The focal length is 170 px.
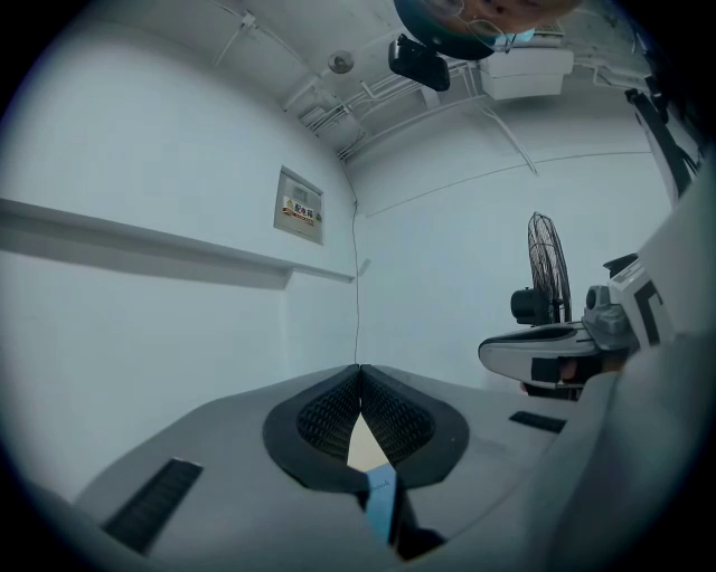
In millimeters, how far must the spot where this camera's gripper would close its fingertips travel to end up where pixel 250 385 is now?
1098

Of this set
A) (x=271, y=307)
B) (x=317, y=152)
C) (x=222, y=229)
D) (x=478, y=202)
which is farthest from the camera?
(x=317, y=152)

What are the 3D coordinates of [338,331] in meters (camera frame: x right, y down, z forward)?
(-0.162, 0.414, 1.406)

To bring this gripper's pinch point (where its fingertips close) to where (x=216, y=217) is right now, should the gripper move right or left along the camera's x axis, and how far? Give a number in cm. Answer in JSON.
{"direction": "left", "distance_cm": 73.7}

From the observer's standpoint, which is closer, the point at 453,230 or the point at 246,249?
the point at 246,249

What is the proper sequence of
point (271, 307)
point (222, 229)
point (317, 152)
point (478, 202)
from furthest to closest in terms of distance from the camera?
1. point (317, 152)
2. point (478, 202)
3. point (271, 307)
4. point (222, 229)

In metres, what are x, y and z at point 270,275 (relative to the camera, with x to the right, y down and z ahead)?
(-0.601, -0.053, 1.088)

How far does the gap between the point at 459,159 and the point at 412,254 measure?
111.5 cm

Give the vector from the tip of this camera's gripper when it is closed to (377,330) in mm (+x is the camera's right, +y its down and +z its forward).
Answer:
(191, 413, 1512)

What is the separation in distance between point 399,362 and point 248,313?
1318mm

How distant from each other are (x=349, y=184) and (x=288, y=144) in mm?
942

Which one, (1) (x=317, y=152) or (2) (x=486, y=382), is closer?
(2) (x=486, y=382)

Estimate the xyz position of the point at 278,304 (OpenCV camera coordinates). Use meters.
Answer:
(-0.548, 0.148, 1.098)

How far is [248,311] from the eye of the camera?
0.919 m

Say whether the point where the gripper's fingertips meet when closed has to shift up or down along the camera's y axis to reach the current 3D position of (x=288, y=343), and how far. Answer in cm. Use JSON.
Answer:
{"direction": "down", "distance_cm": 36.8}

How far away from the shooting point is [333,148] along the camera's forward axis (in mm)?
1815

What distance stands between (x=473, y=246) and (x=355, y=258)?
1115 millimetres

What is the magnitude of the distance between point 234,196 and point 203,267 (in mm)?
442

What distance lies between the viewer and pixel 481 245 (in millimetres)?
1199

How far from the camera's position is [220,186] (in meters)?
0.712

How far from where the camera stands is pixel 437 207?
1.419 m

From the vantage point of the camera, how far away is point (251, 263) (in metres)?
0.981

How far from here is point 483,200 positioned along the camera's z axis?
3.908 feet

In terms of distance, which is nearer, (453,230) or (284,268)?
(284,268)

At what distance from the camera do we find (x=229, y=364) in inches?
29.42

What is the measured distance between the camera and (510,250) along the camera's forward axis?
3.493 feet

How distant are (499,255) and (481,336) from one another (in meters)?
0.673
